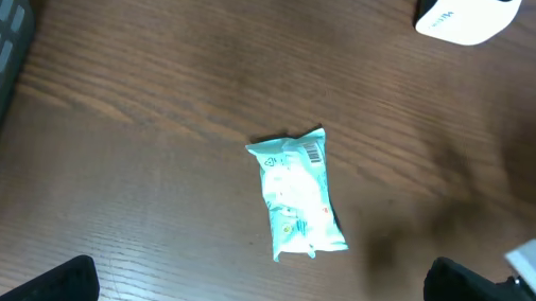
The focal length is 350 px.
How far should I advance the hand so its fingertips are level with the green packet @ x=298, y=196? 21.1 centimetres
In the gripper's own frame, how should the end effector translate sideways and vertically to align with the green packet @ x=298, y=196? right by 3.8 centimetres, down by 11.1 centimetres
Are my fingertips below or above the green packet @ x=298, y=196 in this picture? below
